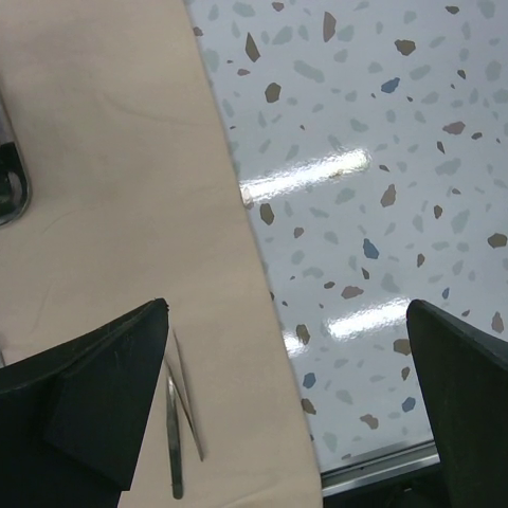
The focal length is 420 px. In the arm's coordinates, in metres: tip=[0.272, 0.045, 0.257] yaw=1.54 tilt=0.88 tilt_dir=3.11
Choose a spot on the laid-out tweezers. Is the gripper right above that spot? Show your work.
Laid-out tweezers: pixel (192, 420)
Spot straight below the gripper: (289, 279)
Gap right in the picture ≈ -0.092 m
Gap up in the picture ≈ -0.135 m
Picture right, in the arm's axes = (cos(yaw), sin(yaw)) = (cos(1.54), sin(1.54)) = (0.031, 1.000)
Picture up, in the arm's axes = (-sin(yaw), cos(yaw)) = (-1.000, 0.031)
Move = gap right × picture right + gap up × picture up = -0.092 × (0.031, 1.000) + (-0.135) × (-1.000, 0.031) = (0.132, -0.096) m
Goal = tip + move = (0.272, 0.045) + (0.132, -0.096) = (0.404, -0.051) m
Length of the move = √(0.132² + (-0.096)²) = 0.163 m
Lined up (within 0.02 m)? 0.163 ≥ 0.02, so no
